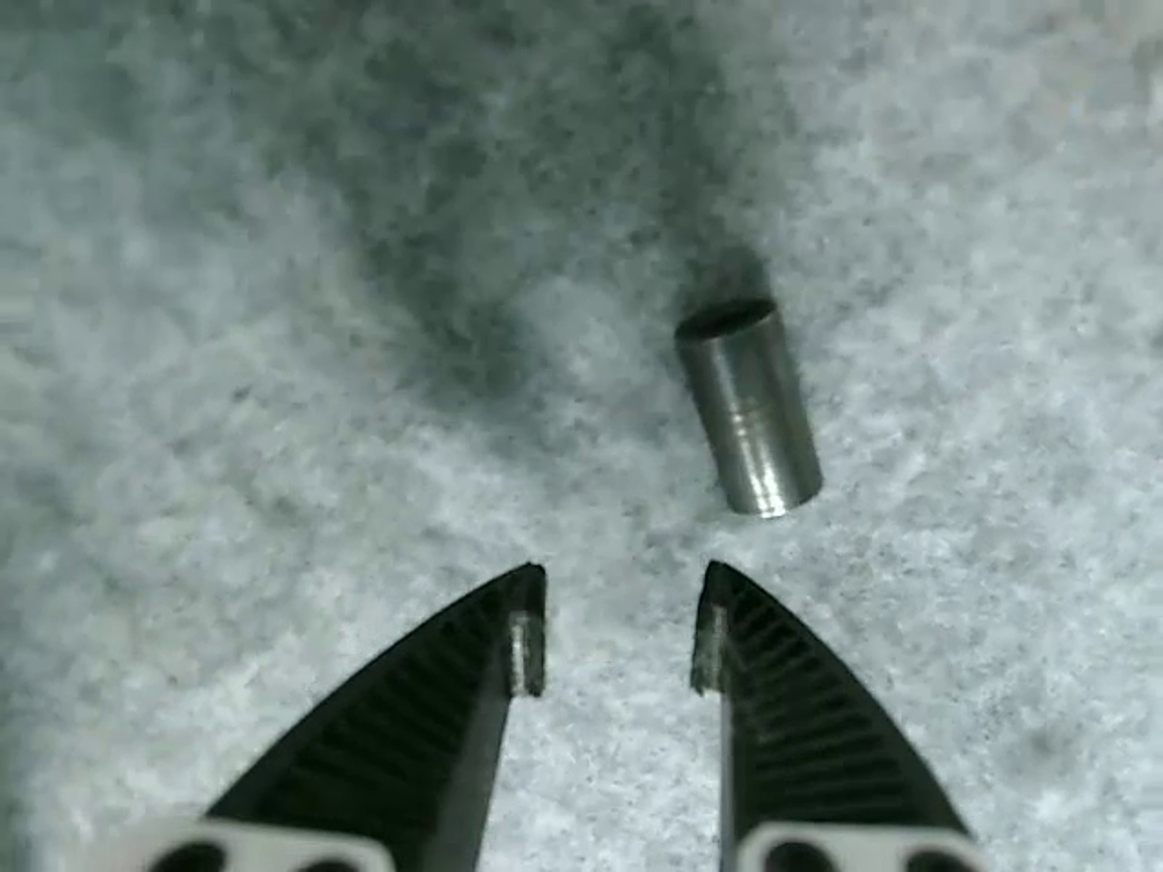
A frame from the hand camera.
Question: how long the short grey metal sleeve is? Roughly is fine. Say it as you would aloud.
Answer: Four centimetres

